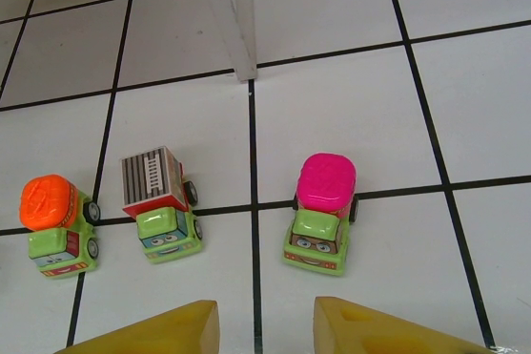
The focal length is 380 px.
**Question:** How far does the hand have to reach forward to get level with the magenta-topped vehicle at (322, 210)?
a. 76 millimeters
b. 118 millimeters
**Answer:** a

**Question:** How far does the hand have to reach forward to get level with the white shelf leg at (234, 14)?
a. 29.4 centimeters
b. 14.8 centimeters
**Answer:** b

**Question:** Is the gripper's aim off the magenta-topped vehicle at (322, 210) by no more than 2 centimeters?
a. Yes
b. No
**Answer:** b

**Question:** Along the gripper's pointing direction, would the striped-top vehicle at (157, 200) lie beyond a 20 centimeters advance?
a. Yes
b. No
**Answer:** b

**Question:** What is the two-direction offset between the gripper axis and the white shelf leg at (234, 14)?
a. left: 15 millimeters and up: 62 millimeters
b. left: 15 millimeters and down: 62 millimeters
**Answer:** a

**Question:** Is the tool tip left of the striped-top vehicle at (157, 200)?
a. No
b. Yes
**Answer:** a

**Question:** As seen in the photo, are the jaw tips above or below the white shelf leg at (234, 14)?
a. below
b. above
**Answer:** a

